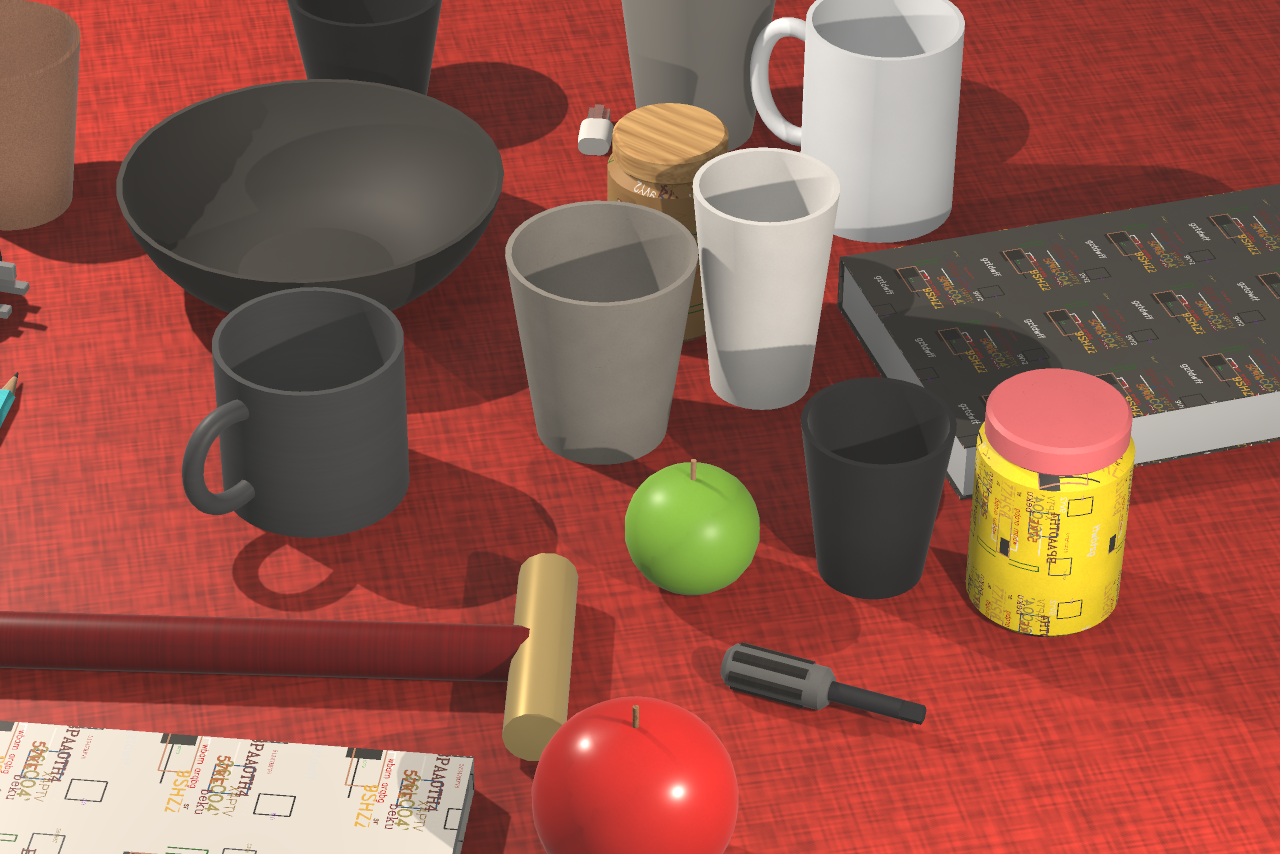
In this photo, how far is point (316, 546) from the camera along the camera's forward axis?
1561 mm

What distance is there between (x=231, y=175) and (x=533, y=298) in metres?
0.285

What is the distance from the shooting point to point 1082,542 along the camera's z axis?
1474mm

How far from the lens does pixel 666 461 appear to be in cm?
161.6

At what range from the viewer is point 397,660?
1.468 m

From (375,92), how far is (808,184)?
276 mm

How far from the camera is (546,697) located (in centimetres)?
143.6

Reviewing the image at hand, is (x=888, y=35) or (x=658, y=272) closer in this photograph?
(x=658, y=272)

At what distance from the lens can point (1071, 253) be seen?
67.30 inches

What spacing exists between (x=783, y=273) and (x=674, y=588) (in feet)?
0.571

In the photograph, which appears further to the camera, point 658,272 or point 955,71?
point 955,71

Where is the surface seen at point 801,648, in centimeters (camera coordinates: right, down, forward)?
(7.2, 9.9, 150.4)

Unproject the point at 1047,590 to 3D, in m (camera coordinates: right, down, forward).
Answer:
(0.180, 0.072, 1.488)

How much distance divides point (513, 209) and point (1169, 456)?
0.390 metres

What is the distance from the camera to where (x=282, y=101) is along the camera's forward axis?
178.6cm

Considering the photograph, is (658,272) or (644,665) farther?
(658,272)

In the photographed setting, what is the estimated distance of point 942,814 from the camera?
4.646ft
